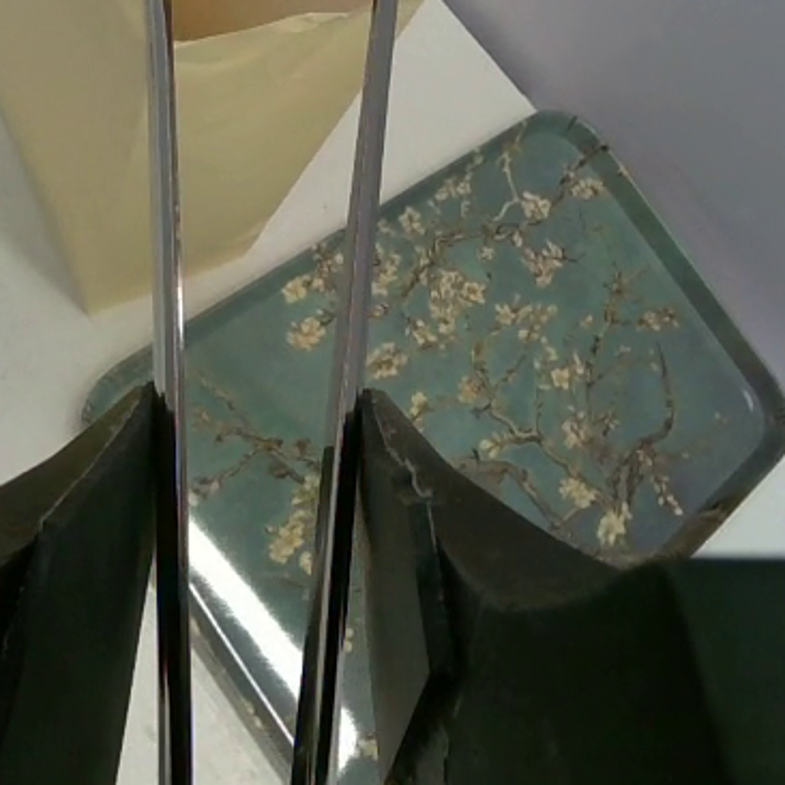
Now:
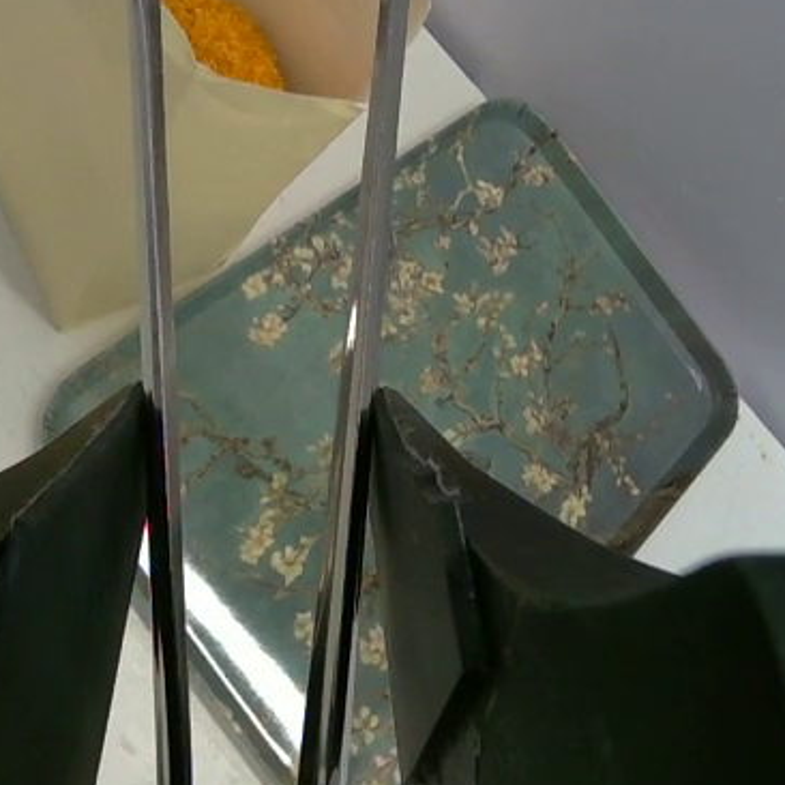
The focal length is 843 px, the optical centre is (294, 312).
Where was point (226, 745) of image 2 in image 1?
[247, 740]
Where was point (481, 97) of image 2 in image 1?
[530, 109]
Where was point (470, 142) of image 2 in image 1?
[518, 154]
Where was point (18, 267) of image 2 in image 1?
[65, 265]
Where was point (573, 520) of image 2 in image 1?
[611, 536]
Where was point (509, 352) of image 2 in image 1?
[550, 365]
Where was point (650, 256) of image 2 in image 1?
[703, 272]
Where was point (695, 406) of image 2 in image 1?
[746, 427]
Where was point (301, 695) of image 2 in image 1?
hidden
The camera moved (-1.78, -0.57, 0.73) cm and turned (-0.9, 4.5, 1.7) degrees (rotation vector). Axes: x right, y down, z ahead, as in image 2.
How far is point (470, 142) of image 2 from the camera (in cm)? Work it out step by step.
Match in image 1: (518, 154)
Lens distortion: small
Corrected for the turn = (518, 154) rotated by (0.9, -4.5, -1.7) degrees = (444, 138)
Shift in x = 444 - 470 = -26 px
Pixels from centre = 444 - 294 = 150 px
Depth = (focal length * move right - pixels from centre * move ahead) / shift = (843 * (-1.78) - 150 * 0.73) / (-26) = (-1500.54 - 109.5) / (-26) = -1610.04 / (-26) = 61.9 cm
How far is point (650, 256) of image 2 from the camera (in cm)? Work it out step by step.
Match in image 1: (703, 272)
Lens distortion: small
Corrected for the turn = (703, 272) rotated by (0.9, -4.5, -1.7) degrees = (623, 250)
Shift in x = 623 - 650 = -27 px
Pixels from centre = 623 - 294 = 329 px
Depth = (focal length * move right - pixels from centre * move ahead) / shift = (843 * (-1.78) - 329 * 0.73) / (-27) = (-1500.54 - 240.17) / (-27) = -1740.71 / (-27) = 64.5 cm
